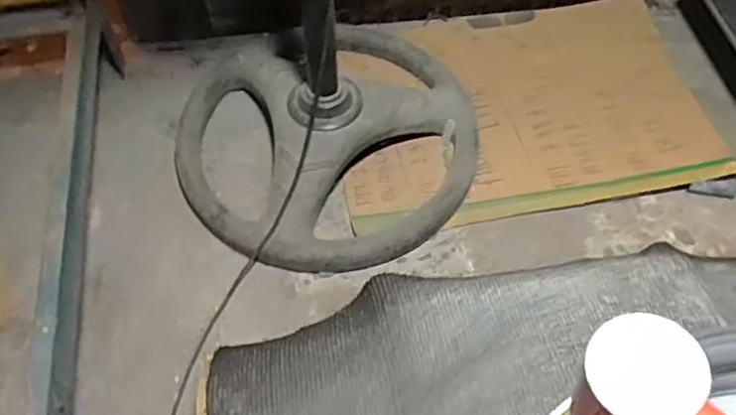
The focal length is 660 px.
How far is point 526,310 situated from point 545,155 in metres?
0.388

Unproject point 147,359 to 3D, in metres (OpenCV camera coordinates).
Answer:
(-0.254, 0.175, 0.754)

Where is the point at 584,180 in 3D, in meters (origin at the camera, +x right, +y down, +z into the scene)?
(0.290, -0.037, 0.877)

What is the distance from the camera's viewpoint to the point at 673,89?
0.979m

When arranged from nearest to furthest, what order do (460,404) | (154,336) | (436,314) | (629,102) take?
(460,404), (436,314), (154,336), (629,102)

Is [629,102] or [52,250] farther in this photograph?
[629,102]

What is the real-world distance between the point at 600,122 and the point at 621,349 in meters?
0.770

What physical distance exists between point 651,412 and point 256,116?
807 mm

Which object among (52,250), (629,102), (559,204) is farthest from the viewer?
(629,102)

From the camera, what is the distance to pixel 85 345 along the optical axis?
30.40 inches

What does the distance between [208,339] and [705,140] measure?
0.718 metres

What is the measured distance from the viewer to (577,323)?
567 millimetres

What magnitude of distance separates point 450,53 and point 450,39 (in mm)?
31

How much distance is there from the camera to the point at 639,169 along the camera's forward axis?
0.883 m

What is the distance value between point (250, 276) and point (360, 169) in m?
0.223

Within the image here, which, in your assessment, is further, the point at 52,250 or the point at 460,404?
the point at 52,250

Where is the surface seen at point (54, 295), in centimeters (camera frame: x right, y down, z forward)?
(-30.9, 8.6, 64.6)

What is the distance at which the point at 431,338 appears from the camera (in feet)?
1.812

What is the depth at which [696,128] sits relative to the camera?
0.931 m

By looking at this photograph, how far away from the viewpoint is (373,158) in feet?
3.033

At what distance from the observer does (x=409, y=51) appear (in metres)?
0.987

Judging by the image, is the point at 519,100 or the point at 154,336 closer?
the point at 154,336

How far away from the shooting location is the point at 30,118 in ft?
3.142
